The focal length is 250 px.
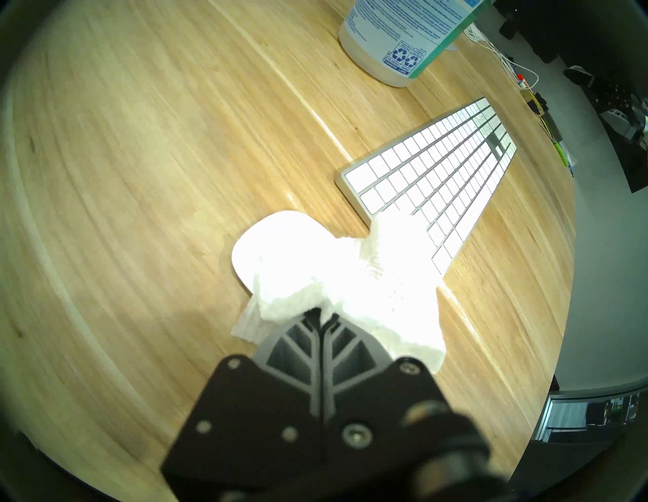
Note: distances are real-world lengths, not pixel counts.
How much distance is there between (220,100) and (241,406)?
0.18 metres

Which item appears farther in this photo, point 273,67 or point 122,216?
point 273,67

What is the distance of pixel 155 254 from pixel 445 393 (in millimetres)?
212

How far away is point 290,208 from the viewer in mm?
156

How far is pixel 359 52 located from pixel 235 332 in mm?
277

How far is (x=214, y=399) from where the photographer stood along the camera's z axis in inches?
2.40

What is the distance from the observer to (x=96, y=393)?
0.09 meters

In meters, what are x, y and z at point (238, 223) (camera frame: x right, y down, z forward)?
(-0.048, -0.015, 0.139)

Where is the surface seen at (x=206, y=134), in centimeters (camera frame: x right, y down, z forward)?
(-7.2, -7.2, 14.4)

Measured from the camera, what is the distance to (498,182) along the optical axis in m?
0.30

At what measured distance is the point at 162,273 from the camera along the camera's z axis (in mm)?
115

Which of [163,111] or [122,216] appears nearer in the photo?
[122,216]

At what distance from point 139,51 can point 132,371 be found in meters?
0.21

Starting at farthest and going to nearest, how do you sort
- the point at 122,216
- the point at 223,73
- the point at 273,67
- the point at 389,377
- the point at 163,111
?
the point at 273,67 > the point at 223,73 > the point at 163,111 > the point at 122,216 > the point at 389,377

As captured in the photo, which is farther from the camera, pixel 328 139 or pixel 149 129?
pixel 328 139

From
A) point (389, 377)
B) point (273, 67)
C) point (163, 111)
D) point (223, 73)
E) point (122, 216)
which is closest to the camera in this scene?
point (389, 377)

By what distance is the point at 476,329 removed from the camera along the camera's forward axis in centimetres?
20.5

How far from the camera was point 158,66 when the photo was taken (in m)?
0.14

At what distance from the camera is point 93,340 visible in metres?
0.09

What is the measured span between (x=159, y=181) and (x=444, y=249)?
0.694ft

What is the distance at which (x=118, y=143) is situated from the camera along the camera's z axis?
119 mm

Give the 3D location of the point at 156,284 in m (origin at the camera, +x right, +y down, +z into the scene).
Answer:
(-0.080, 0.017, 0.112)

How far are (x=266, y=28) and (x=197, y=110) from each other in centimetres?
13.1
